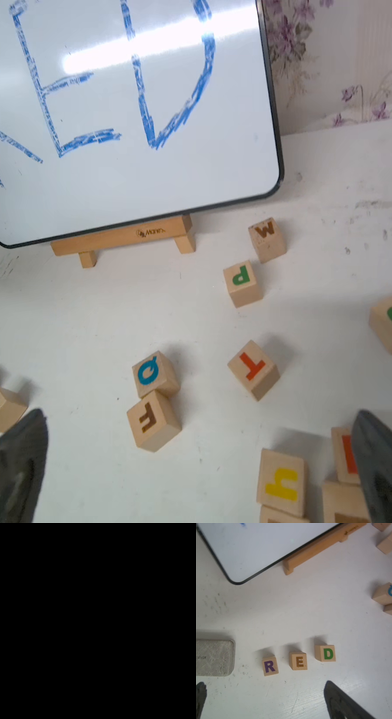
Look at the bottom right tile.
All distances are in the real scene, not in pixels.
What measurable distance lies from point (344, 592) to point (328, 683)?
0.255 meters

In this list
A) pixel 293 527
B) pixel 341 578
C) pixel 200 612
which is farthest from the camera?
pixel 341 578

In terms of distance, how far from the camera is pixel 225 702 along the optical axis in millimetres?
230

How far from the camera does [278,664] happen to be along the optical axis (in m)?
0.264

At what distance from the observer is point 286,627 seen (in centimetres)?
27.8

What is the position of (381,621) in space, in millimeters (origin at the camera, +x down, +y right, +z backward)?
(1, 188, -322)

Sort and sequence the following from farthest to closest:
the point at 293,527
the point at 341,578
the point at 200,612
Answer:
the point at 341,578 > the point at 200,612 > the point at 293,527

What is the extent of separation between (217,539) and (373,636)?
35.3cm

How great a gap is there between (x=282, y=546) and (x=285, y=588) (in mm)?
89

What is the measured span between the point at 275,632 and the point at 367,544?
0.302 m

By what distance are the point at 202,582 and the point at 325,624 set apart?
311mm

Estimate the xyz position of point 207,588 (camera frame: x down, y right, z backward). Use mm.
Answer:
(-76, -208, -250)

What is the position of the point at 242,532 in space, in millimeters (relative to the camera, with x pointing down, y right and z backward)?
(-124, -75, -164)

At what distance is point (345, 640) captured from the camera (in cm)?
30.1

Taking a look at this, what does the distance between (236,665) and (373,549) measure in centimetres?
41.8

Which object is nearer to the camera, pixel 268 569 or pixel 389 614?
pixel 268 569

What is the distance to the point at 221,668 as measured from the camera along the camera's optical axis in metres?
0.207

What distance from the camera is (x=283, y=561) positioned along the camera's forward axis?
0.249 metres

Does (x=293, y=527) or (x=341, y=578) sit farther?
(x=341, y=578)

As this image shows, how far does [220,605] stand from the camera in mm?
252

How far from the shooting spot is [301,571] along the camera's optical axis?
0.988 feet

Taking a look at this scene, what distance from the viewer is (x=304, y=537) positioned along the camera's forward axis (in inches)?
9.52
